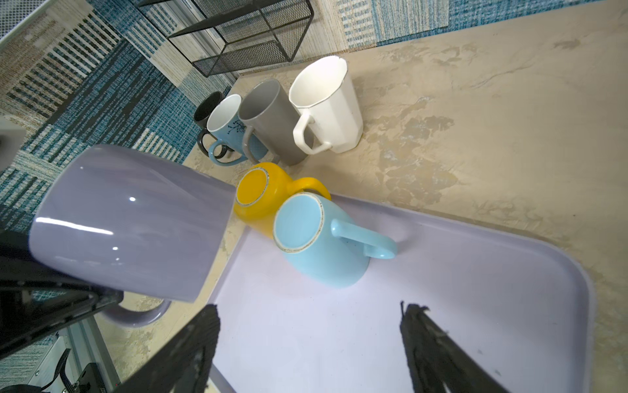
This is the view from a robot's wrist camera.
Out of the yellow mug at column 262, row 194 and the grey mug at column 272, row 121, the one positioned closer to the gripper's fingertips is the yellow mug.
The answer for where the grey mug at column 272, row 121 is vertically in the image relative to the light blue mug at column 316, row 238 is up.
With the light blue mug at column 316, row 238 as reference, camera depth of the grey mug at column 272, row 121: farther.
